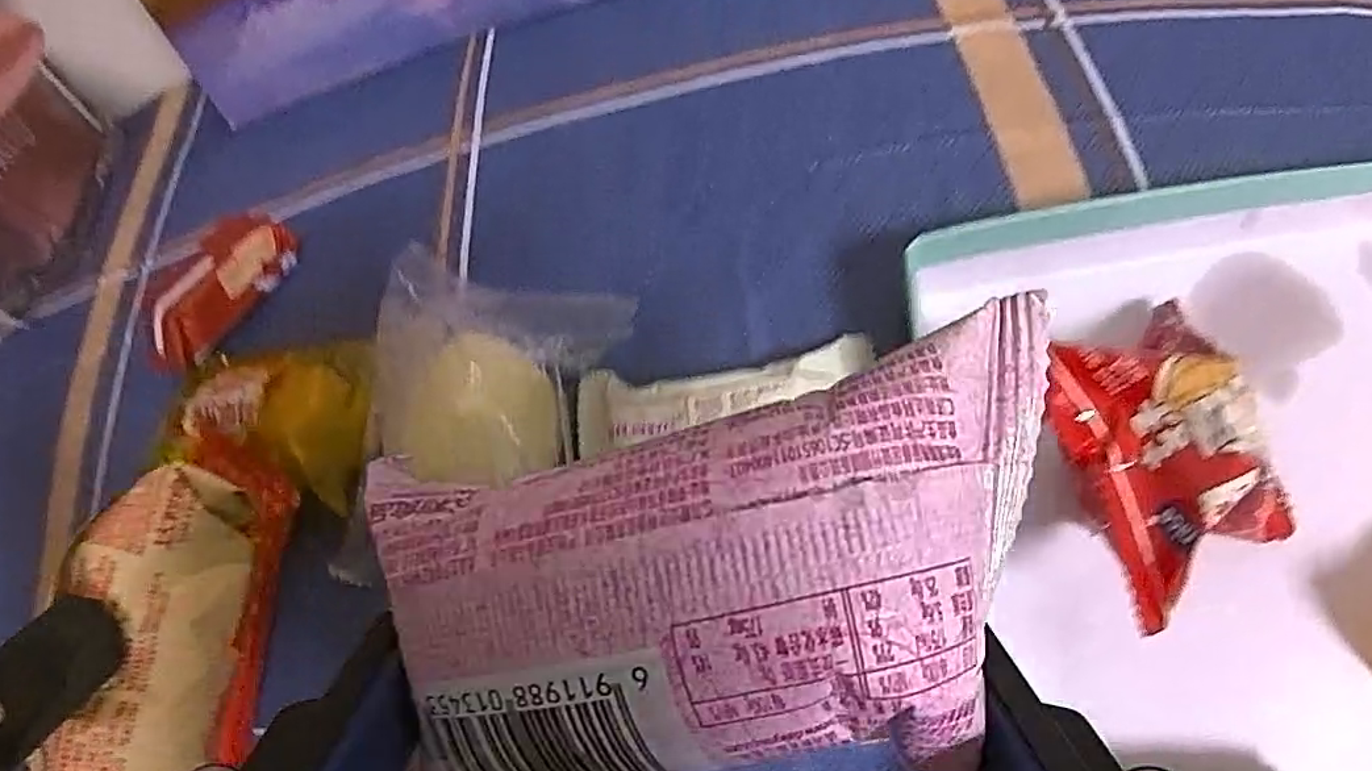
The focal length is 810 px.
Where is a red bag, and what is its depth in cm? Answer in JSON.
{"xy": [1159, 453], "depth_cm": 15.5}
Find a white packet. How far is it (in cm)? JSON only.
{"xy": [725, 380], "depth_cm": 22.3}
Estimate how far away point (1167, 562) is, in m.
0.147
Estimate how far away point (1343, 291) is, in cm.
19.1
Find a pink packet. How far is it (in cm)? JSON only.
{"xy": [712, 519], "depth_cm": 9.0}
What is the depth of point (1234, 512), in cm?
16.3
